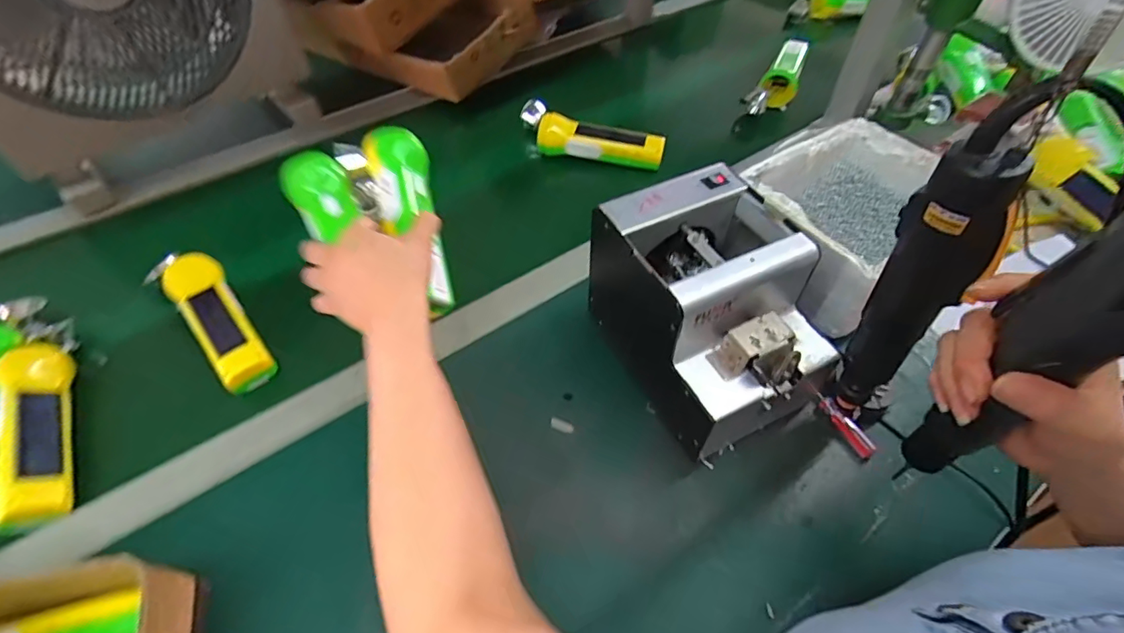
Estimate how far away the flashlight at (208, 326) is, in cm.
52.8
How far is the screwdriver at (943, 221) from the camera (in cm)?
33.2
